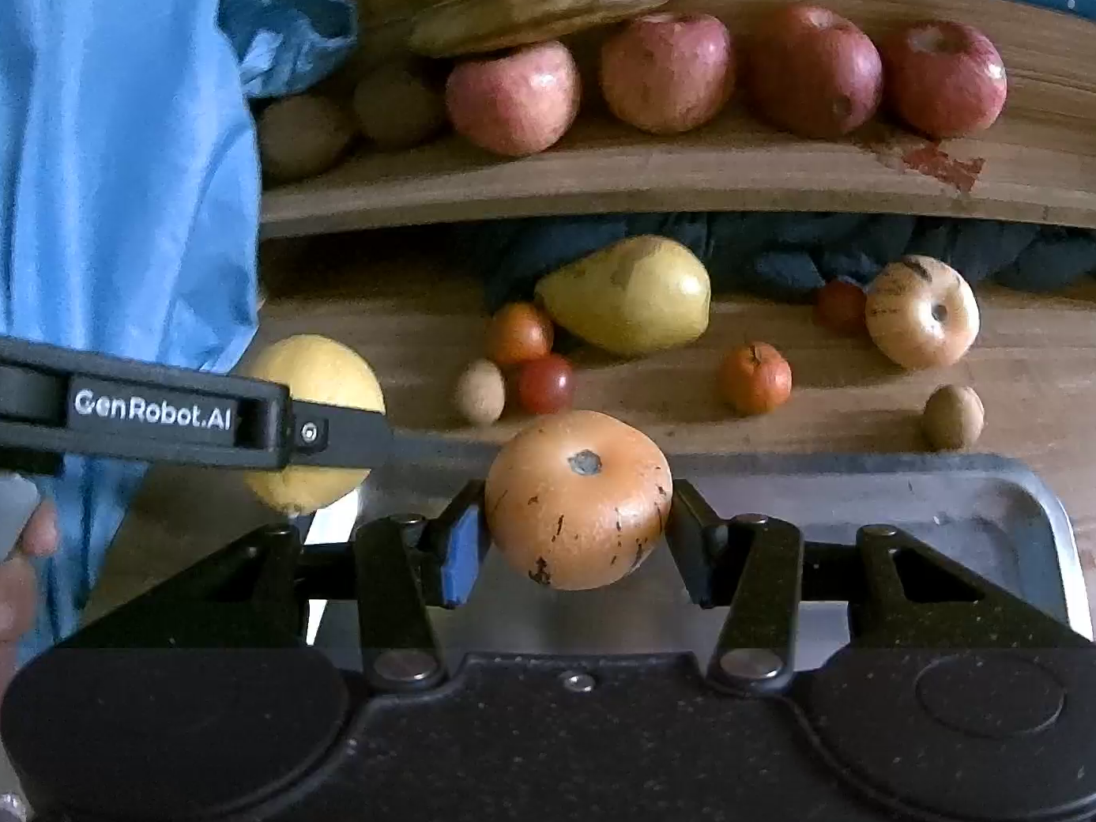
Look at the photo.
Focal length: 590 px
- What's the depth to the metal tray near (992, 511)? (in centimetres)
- 18.1 centimetres
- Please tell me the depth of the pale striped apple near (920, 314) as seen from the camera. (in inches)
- 8.4 inches
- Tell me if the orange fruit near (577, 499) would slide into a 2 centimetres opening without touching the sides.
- No
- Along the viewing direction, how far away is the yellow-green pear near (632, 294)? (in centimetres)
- 23.5 centimetres
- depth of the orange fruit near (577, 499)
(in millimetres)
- 121 millimetres
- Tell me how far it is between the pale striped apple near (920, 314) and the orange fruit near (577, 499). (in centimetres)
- 17.5 centimetres
